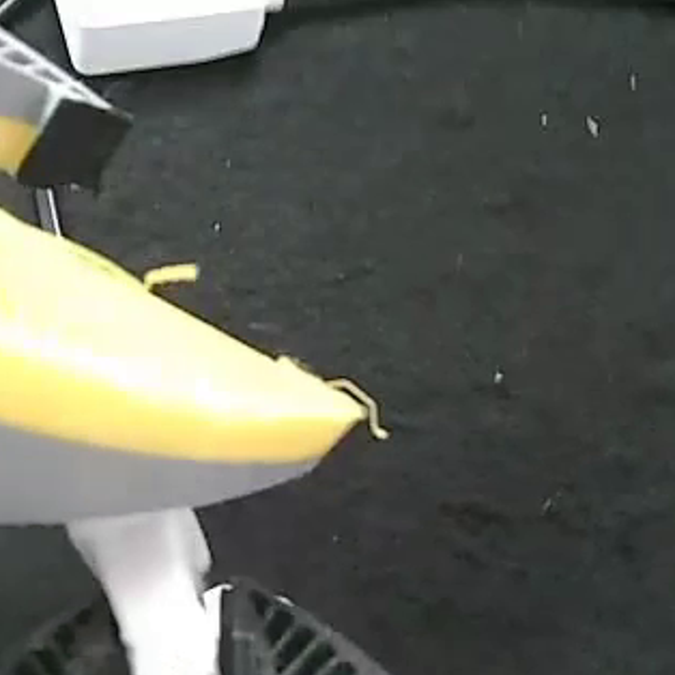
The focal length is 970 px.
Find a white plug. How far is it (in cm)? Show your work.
Pixel: (123, 22)
Edge pixels: (63, 26), (263, 26)
Apparent size = 263 - 63 = 200 px
Real size: about 4.9 cm
Distance = focal length * real size / apparent size = 970 * 4.9 / 200 = 23.8 cm
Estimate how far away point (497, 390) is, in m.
0.235
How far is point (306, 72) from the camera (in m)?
0.257
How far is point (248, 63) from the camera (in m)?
0.256
